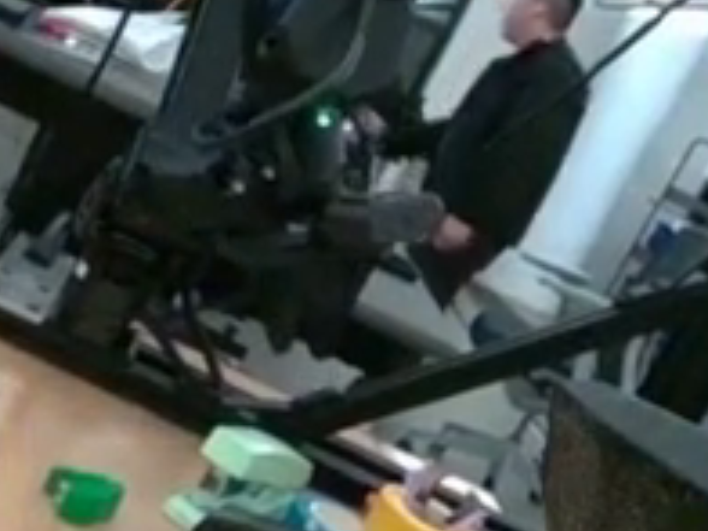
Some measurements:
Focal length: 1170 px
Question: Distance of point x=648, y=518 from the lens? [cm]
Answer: Its depth is about 9.2 cm.

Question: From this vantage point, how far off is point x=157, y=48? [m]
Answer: Roughly 1.182 m from the viewpoint.

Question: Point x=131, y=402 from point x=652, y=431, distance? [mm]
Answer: Somewhere around 693 mm.

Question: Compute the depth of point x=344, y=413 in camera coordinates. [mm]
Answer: Approximately 795 mm.

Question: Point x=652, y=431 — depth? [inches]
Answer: Depth: 3.8 in.

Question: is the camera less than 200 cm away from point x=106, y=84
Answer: Yes

